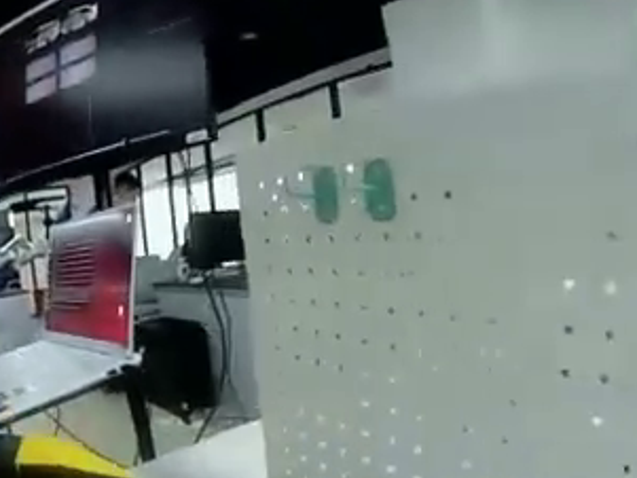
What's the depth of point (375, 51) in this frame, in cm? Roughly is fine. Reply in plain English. Along the camera's viewing axis, point (375, 51) is 358 centimetres out.
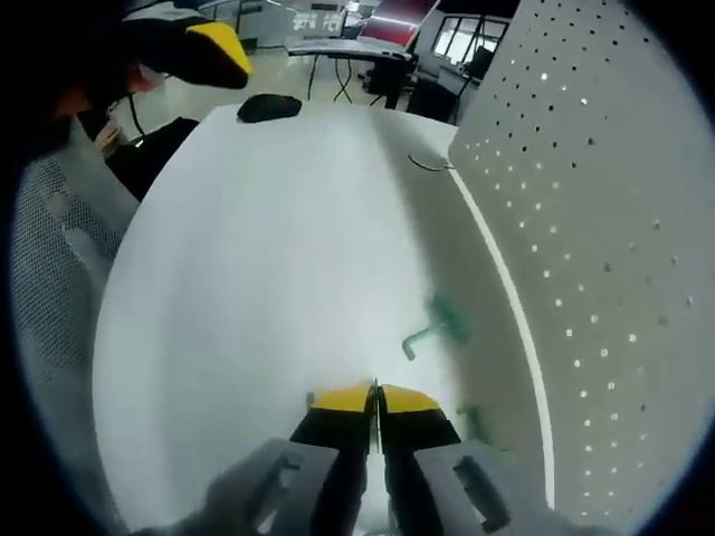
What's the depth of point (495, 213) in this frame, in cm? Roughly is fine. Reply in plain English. Along the camera's viewing axis, point (495, 213) is 21 centimetres out.
